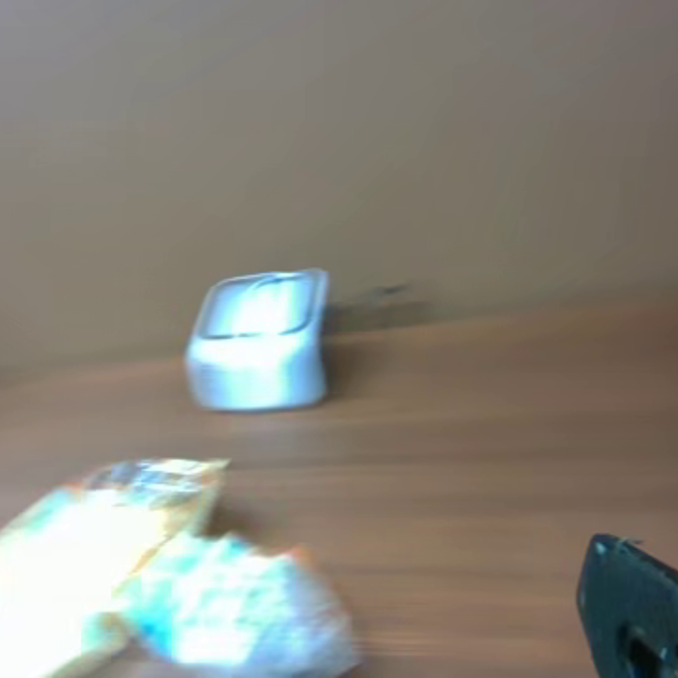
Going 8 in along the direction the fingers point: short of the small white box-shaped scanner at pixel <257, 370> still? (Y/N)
Y
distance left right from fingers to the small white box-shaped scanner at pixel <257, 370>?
left by 29 mm
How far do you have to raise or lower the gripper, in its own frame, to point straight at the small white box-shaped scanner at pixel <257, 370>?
down by 179 mm
